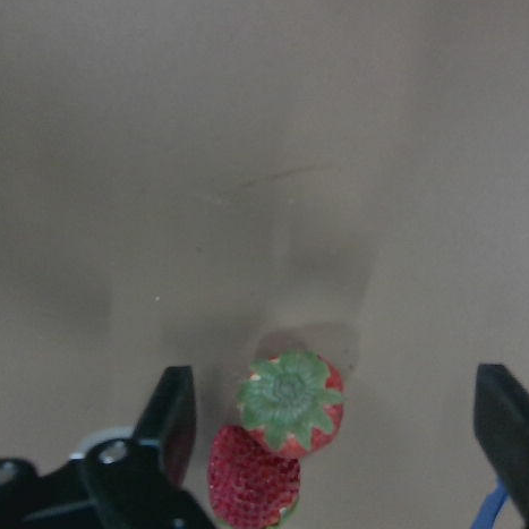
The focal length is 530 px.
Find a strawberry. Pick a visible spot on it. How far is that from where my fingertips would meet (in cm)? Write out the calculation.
Where the fingertips would meet: at (333, 384), depth ≈ 15.9 cm
Strawberry: at (290, 398), depth ≈ 15.1 cm
Forward = object depth − fingertip depth = 15.1 − 15.9 = -0.8 cm
Right of the fingertips ≈ -1.3 cm
Down from the fingertips ≈ 0.2 cm
Distance = √(forward² + right² + down²) = √((-0.8)² + (-1.3)² + 0.2²) = 1.5 cm
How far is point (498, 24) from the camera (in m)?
0.130
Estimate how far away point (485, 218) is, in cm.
15.3
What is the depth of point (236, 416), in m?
0.182
